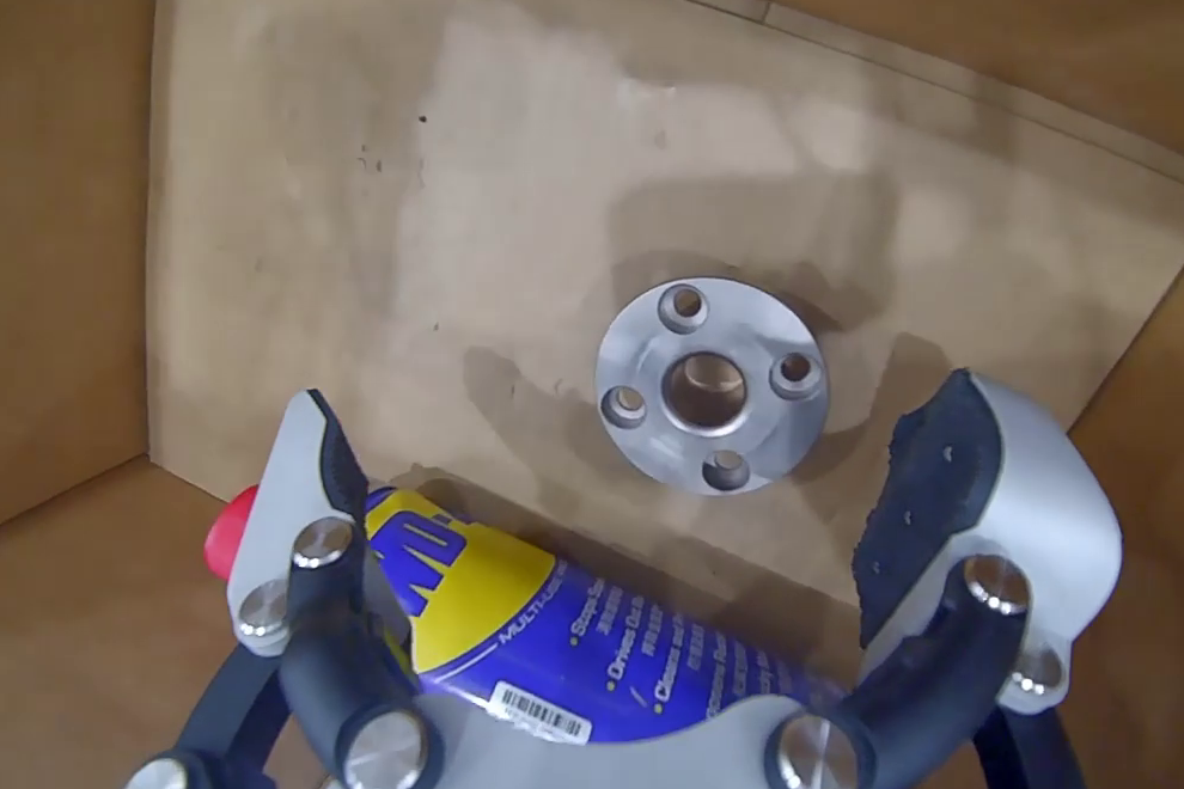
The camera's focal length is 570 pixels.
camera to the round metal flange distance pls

0.140 m

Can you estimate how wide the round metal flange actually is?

0.055 m

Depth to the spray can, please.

0.151 m

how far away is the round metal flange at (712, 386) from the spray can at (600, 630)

0.071 m

